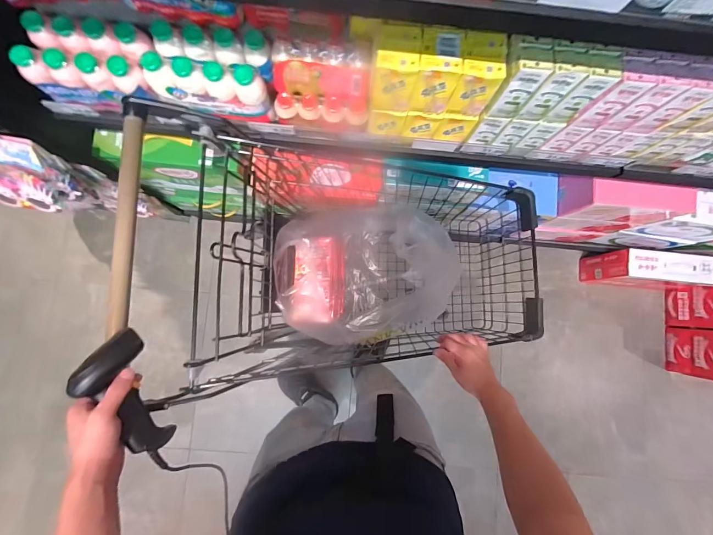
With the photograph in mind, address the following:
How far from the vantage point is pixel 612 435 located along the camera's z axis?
135.6 cm

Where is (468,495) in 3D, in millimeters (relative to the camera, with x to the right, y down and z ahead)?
(423, 859, 1244)

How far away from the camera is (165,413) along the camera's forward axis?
1.208 meters

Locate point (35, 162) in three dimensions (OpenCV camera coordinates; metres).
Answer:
(-0.616, -0.202, 0.635)

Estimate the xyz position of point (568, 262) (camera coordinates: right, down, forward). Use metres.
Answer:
(0.895, -0.022, 1.395)

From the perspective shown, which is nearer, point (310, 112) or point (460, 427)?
point (310, 112)

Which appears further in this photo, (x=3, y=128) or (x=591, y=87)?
(x=3, y=128)

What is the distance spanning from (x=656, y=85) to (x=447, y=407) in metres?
1.199

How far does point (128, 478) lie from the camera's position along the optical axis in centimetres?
118.8

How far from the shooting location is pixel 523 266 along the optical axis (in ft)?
2.362

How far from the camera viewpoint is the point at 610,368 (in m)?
1.375

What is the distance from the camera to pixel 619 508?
1.348 m

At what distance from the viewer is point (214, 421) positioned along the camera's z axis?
1.270 metres

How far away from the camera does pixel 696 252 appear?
3.945ft

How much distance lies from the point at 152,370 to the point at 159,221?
0.586 meters

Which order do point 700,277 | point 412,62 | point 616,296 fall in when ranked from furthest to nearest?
point 616,296, point 700,277, point 412,62

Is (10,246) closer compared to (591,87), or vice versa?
(591,87)

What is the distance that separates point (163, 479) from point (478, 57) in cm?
159.6

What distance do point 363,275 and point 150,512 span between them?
1185 mm

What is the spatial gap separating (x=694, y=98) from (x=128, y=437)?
91.5 centimetres

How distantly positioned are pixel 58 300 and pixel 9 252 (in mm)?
274

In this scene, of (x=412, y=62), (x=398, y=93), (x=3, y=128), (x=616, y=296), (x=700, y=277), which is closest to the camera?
(x=412, y=62)

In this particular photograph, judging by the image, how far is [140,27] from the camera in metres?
0.569
